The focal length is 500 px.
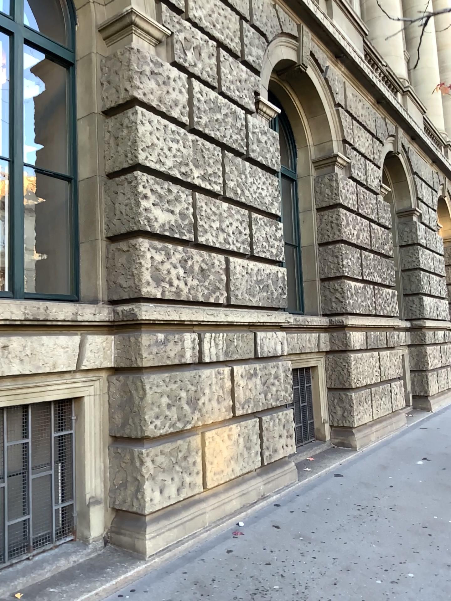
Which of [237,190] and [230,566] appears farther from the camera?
[237,190]

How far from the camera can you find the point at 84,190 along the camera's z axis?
3980 mm

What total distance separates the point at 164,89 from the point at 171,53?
0.36 metres

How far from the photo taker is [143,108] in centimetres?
391

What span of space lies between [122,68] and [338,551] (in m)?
3.99

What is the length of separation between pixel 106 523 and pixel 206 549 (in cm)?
76

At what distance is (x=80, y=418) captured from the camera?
11.8ft

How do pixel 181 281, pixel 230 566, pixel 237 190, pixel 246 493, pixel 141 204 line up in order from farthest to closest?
pixel 237 190, pixel 246 493, pixel 181 281, pixel 141 204, pixel 230 566

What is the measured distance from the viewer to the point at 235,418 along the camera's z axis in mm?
4488

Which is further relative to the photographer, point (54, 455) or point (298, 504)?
point (298, 504)

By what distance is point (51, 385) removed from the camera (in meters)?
3.37

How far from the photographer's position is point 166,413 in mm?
3789

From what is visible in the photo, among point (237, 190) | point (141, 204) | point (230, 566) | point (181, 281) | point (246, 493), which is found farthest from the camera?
point (237, 190)

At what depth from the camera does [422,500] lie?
4.55m

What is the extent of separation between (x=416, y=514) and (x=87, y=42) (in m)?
4.80

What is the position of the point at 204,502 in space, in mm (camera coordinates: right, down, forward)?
(-162, 1682, 4020)

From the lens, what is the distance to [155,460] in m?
3.66

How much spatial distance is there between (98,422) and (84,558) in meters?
0.89

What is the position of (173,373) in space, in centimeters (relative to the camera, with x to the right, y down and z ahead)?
(-40, 63, 393)

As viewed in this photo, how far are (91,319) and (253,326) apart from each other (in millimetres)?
1826

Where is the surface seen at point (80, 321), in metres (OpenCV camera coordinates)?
(-1.01, 0.19, 3.48)

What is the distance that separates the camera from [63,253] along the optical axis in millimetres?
4500
